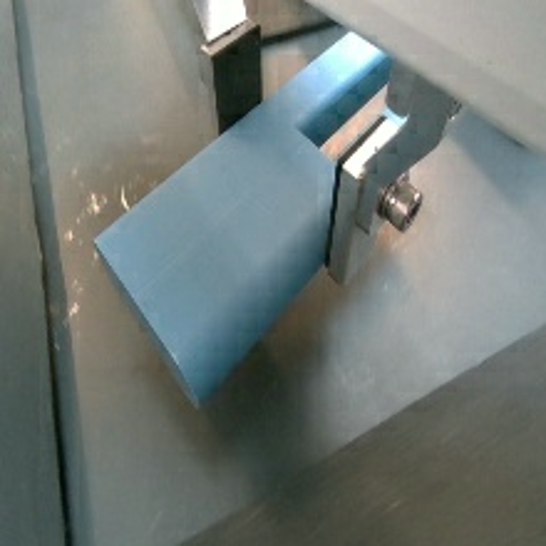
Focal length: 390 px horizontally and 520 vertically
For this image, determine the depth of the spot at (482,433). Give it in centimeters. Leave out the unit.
12.2
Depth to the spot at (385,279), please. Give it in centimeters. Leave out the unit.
18.5
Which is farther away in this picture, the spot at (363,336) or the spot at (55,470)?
spot at (363,336)
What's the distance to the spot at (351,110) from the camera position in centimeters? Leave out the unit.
17.3
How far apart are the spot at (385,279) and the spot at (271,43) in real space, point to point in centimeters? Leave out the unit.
15.9
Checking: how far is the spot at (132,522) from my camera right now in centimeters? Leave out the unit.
13.4
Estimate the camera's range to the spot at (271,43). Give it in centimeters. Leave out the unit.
27.0
